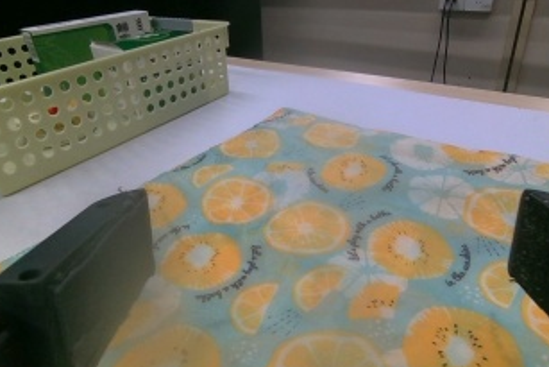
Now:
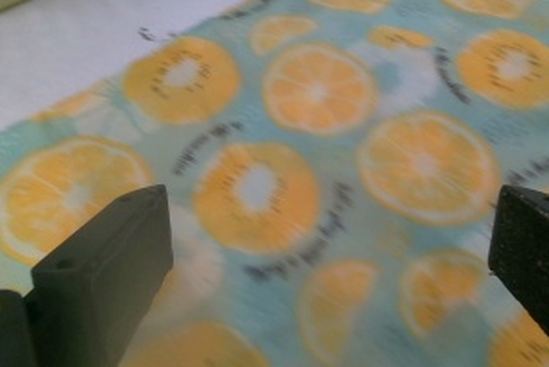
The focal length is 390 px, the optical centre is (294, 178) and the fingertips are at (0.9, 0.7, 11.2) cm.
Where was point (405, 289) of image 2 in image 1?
[296, 290]
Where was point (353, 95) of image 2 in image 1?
[259, 200]
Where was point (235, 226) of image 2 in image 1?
[188, 277]
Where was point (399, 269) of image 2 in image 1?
[292, 281]
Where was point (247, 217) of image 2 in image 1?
[196, 271]
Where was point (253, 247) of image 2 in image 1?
[200, 286]
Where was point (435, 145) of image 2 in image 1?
[311, 217]
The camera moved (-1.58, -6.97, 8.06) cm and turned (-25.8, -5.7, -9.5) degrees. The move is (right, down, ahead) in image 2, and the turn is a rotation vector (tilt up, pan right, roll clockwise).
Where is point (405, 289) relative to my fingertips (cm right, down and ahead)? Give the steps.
In image 1: (296, 290)
Lens distortion: small
Corrected for the turn = (296, 290) rotated by (25.8, 5.7, 9.5) degrees = (331, 114)
Shift in y = 114 − 289 = -175 px
Pixels from centre = 114 − 178 = -64 px
Depth = (focal length × move down − pixels from centre × move ahead) / shift = (390 × (-6.97) − (-64) × 8.06) / (-175) = (-2718.3 − (-515.84)) / (-175) = -2202.46 / (-175) = 12.6 cm
Right of the camera = (x − centre x) × depth / focal length = (405 − 294) × 12.6 / 390 = 3.6 cm
Down from the camera = (y − centre y) × depth / focal length = (289 − 178) × 12.6 / 390 = 3.6 cm
From the fingertips = (right, down, depth) − fingertips = (3.6, 3.6, 12.6) − (0.9, 0.7, 11.2) = (2.7, 2.9, 1.4) cm
Is that point where the fingertips would close? no
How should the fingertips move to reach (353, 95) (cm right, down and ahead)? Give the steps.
In image 1: (259, 200)
Lens distortion: small
Corrected for the turn = (259, 200) rotated by (25.8, 5.7, 9.5) degrees = (309, 13)
Shift in y = 13 − 95 = -82 px
Pixels from centre = 13 − 178 = -165 px
Depth = (focal length × move down − pixels from centre × move ahead) / shift = (390 × (-6.97) − (-165) × 8.06) / (-82) = (-2718.3 − (-1329.9)) / (-82) = -1388.4 / (-82) = 16.9 cm
Right of the camera = (x − centre x) × depth / focal length = (353 − 294) × 16.9 / 390 = 2.6 cm
Down from the camera = (y − centre y) × depth / focal length = (95 − 178) × 16.9 / 390 = -3.6 cm
From the fingertips = (right, down, depth) − fingertips = (2.6, -3.6, 16.9) − (0.9, 0.7, 11.2) = (1.7, -4.3, 5.7) cm
Is that point where the fingertips would close? no
